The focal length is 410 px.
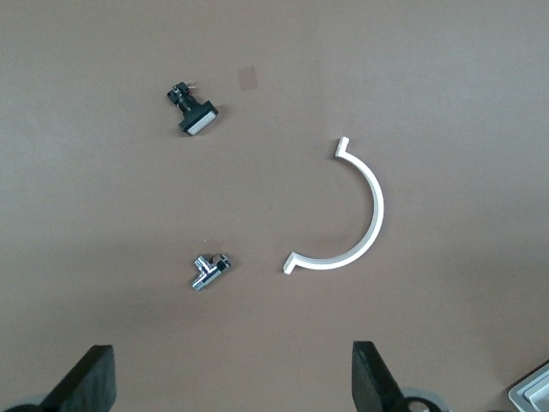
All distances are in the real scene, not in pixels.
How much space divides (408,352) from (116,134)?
500 millimetres

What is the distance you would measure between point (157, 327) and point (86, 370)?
0.464 m

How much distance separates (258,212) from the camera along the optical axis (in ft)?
1.801

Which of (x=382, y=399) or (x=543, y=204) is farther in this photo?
(x=543, y=204)

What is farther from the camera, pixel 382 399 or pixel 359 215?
pixel 359 215

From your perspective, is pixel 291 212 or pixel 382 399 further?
pixel 291 212

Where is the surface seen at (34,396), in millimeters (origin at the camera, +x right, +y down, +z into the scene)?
(-346, 274, 572)

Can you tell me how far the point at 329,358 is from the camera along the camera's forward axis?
1.884ft

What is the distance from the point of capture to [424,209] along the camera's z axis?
0.553 meters

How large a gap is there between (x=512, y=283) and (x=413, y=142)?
24.0 cm

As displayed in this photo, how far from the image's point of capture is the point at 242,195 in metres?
0.546

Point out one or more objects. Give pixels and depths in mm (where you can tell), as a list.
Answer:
- white half-ring [377, 217]
- small metal fitting [205, 270]: 541 mm

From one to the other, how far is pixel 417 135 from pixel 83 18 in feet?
1.526

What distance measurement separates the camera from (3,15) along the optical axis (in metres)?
0.512

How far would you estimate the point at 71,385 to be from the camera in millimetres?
120

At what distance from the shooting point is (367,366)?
0.429 feet

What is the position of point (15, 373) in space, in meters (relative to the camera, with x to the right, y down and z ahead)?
(-0.372, 0.241, 0.568)

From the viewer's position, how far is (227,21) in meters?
0.519
